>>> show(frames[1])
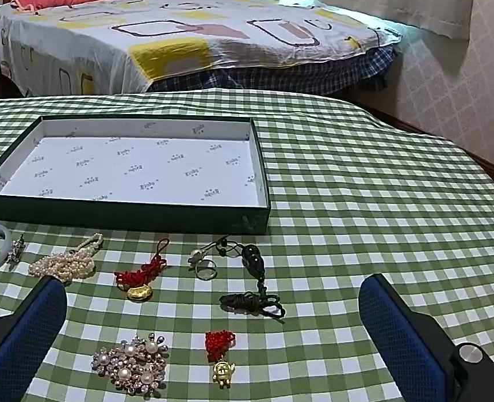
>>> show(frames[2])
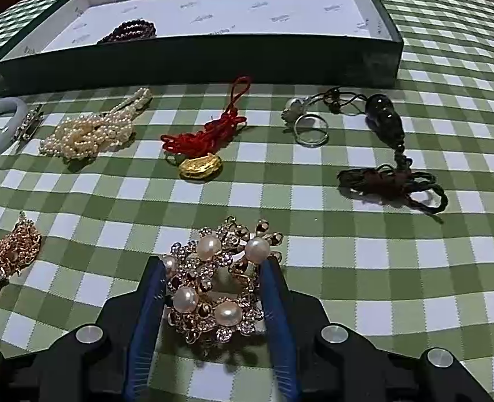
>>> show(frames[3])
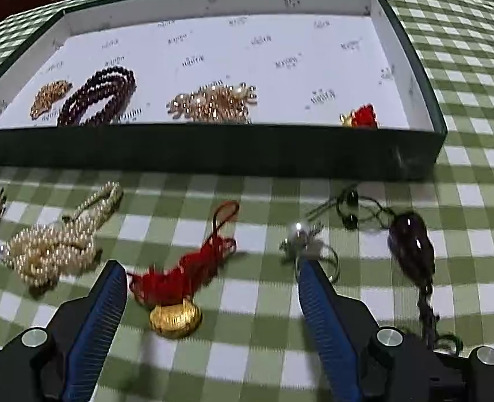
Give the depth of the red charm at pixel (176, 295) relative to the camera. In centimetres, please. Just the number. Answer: 14.0
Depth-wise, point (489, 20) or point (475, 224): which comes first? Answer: point (475, 224)
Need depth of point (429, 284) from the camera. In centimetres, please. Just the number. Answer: 13.3
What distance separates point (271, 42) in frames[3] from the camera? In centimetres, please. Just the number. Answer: 26.5
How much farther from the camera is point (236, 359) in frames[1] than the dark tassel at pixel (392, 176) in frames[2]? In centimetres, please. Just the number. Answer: 9.0
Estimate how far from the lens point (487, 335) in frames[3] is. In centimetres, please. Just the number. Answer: 11.9
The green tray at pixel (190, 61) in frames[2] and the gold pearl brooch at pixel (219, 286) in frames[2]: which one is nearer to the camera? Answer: gold pearl brooch
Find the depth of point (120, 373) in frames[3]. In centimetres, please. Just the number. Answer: 12.6
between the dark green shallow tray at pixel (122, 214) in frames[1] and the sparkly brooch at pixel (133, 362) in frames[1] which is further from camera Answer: dark green shallow tray
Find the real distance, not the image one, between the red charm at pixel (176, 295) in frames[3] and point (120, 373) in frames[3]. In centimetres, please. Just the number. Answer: 4.1
